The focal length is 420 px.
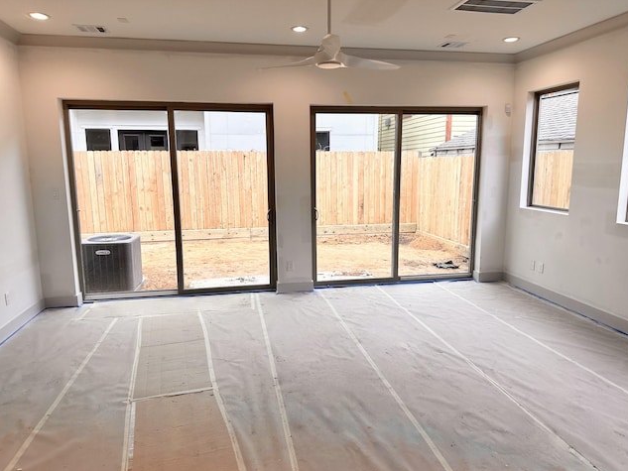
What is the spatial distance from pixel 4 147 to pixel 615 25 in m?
5.54

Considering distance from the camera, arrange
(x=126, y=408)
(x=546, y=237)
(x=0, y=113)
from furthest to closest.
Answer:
(x=546, y=237), (x=0, y=113), (x=126, y=408)

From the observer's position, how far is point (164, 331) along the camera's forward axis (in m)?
3.84

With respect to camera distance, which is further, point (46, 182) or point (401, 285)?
point (401, 285)

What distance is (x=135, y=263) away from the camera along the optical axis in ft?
16.2

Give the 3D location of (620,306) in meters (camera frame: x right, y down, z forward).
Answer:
(2.75, 0.64, 3.75)

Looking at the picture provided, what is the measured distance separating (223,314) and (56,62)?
3002mm

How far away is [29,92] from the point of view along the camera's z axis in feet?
13.6

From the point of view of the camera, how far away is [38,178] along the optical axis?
4.28 meters

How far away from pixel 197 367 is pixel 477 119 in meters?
4.32

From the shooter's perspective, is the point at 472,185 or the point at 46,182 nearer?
the point at 46,182

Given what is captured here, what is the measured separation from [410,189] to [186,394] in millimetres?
3777

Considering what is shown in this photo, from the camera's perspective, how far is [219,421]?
247 cm

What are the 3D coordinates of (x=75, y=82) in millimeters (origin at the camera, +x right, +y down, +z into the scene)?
(-2395, -1537, 4229)

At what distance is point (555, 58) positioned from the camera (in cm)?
440

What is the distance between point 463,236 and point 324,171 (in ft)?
7.08

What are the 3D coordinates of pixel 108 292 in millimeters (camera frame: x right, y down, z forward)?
(-2358, 649, 4824)

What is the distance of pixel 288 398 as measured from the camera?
8.92 ft

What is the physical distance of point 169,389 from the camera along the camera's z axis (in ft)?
9.34

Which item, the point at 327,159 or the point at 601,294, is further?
the point at 327,159

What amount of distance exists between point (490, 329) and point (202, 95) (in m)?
3.72

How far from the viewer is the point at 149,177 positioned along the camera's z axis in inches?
185

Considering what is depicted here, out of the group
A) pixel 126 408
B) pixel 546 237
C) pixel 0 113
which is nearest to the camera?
pixel 126 408
